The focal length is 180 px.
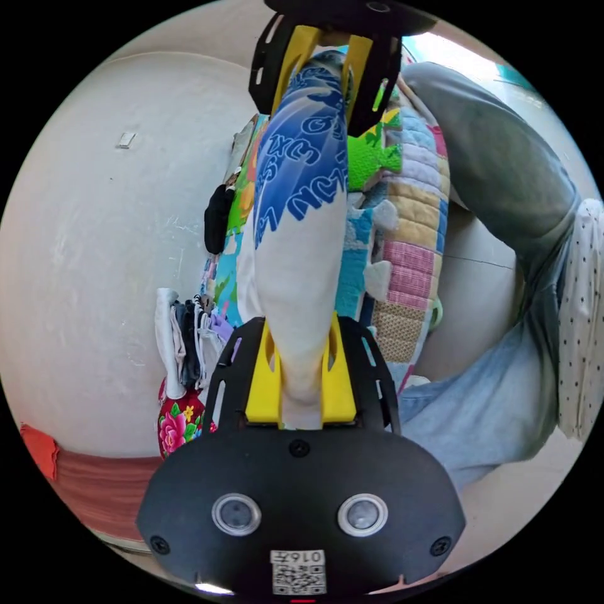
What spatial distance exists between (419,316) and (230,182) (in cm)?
115.9

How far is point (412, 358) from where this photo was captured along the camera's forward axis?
0.846ft

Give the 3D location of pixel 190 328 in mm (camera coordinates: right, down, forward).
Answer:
(-557, 98, 750)

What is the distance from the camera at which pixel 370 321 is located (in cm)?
25.7

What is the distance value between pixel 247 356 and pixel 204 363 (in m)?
0.85

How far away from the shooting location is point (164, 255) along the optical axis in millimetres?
933

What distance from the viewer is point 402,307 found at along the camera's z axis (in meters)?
0.24

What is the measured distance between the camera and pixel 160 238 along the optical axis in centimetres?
87.9

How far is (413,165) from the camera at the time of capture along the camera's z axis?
19.8 cm

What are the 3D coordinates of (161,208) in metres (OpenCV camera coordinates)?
(-0.952, -0.655, 0.820)

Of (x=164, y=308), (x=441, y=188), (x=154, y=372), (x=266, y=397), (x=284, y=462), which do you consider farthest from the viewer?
(x=154, y=372)

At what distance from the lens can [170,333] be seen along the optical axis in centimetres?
70.0

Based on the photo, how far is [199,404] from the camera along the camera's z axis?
30.86 inches

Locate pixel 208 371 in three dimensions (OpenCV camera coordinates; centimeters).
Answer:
(-43.8, 28.3, 69.7)

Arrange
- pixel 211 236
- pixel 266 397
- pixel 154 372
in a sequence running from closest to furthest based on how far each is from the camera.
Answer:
pixel 266 397 < pixel 211 236 < pixel 154 372

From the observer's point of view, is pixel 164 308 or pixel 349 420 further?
pixel 164 308

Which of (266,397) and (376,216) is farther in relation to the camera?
(376,216)

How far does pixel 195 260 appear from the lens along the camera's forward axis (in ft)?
3.60

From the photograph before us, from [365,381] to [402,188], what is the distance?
0.29m

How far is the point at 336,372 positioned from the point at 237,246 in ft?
2.27

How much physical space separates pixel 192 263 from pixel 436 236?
1.35 meters

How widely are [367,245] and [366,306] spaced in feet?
0.29

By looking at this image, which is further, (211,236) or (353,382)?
(211,236)
